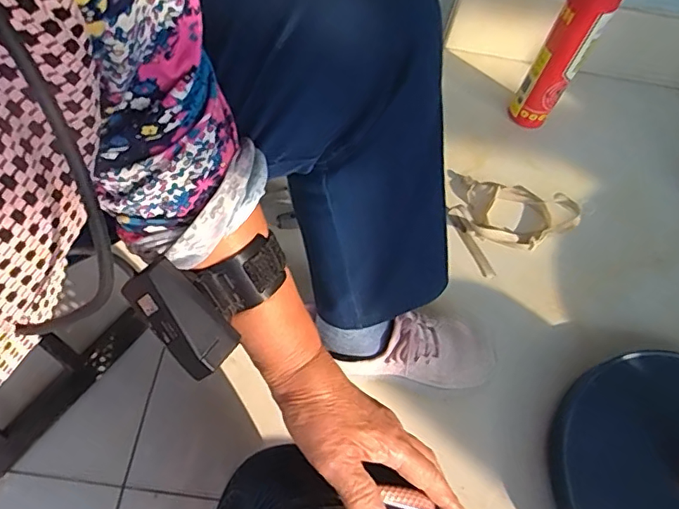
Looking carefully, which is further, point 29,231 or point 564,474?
point 564,474

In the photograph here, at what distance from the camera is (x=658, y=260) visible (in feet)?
2.460

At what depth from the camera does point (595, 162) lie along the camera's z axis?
83.2 cm

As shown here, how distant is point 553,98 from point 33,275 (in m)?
0.773

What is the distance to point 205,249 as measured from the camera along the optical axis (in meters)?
0.306

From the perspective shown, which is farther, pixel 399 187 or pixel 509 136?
pixel 509 136

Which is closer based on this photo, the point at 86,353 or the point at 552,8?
the point at 86,353

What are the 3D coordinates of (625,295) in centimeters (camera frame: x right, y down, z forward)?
(39.0, 5.6, 72.3)

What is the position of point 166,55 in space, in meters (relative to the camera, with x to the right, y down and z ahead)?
(-0.086, -0.099, 0.264)

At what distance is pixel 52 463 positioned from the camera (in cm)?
56.6

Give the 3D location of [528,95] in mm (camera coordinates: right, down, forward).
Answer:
(293, -247, 825)

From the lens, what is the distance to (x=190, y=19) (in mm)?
272

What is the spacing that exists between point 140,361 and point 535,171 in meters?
0.626

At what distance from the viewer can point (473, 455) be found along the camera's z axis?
2.045ft

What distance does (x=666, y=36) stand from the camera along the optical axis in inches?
33.47

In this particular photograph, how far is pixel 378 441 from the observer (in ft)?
1.141

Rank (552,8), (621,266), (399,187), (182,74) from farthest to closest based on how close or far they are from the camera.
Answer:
(552,8) > (621,266) > (399,187) > (182,74)

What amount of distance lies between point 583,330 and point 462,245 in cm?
19.2

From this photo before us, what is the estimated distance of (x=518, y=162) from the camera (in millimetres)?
827

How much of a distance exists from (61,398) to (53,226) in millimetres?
465

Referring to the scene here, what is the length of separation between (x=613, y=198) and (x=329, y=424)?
2.158ft

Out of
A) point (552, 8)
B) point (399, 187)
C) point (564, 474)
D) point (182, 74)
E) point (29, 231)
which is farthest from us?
point (552, 8)

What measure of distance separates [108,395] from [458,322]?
0.421 metres
